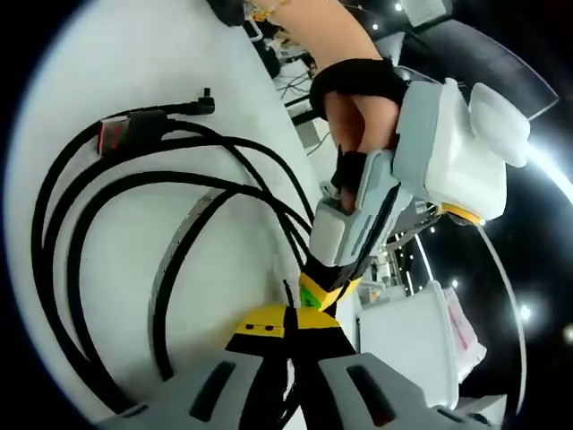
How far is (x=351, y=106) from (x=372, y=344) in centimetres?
56.3

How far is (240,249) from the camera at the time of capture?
102 mm

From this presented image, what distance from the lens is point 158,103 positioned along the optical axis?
2.37 inches

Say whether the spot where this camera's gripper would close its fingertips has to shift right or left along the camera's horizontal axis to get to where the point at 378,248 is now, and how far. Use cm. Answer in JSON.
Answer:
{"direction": "right", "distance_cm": 5.2}

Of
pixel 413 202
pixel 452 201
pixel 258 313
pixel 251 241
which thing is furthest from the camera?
pixel 413 202

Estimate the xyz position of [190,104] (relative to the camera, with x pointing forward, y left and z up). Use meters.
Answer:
(0.079, 0.059, 0.061)

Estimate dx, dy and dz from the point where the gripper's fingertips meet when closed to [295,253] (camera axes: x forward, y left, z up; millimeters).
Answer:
(37, 12, 22)

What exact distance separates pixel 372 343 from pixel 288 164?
0.516 metres

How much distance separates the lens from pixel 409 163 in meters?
0.069

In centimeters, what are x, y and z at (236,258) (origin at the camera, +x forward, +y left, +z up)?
(9.7, 3.2, -2.3)

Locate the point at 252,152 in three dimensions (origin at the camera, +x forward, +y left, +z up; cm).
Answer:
(14.3, 3.5, 5.0)

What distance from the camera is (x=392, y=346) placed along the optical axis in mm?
375

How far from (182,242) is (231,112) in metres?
0.105

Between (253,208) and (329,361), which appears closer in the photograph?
(329,361)

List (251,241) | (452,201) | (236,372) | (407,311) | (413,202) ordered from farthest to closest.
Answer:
(407,311) → (413,202) → (251,241) → (452,201) → (236,372)

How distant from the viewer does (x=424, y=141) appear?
0.204ft

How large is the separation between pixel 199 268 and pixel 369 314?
0.569m

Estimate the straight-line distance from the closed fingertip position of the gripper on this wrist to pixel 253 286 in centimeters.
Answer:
4.5

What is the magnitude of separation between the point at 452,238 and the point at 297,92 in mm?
4048

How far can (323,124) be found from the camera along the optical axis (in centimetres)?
165.5

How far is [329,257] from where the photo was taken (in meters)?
0.099

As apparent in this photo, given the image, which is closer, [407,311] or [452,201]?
[452,201]

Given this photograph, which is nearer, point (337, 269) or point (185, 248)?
point (185, 248)

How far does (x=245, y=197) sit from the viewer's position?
0.396 ft

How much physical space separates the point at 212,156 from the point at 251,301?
0.280ft

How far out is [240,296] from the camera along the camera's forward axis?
0.298 ft

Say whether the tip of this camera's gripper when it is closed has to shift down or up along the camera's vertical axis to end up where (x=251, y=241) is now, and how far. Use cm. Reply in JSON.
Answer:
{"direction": "up", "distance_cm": 3.9}
